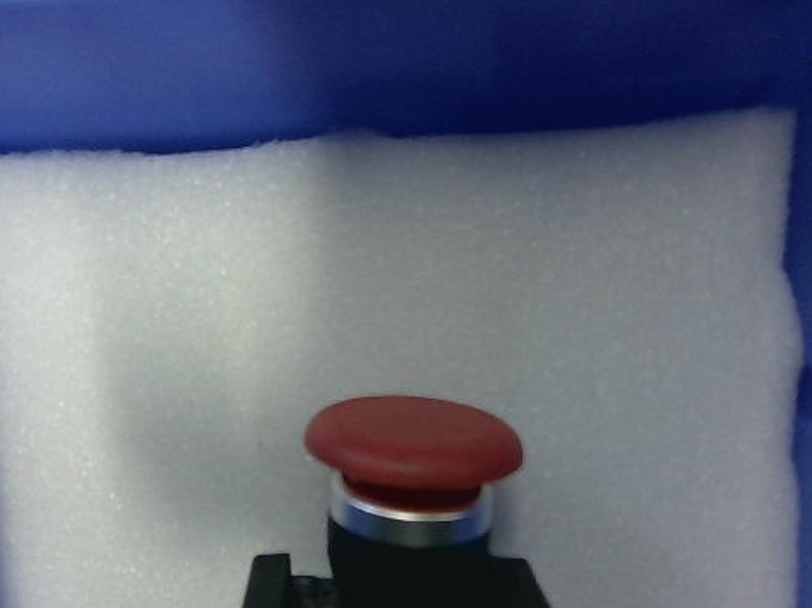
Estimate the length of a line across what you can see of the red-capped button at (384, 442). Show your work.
Physical span ≈ 3.7 cm
Edges: (305, 442), (520, 442)
Span in the image = 520 - 305 = 215 px
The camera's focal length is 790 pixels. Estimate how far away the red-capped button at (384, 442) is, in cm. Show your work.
Depth = focal length · physical span / span in the image = 790 · 3.7 / 215 = 13.6 cm
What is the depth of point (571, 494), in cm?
17.0
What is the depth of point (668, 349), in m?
0.165
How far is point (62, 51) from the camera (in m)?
0.136
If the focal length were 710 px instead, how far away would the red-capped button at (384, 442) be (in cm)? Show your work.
Depth = focal length · physical span / span in the image = 710 · 3.7 / 215 = 12.2 cm
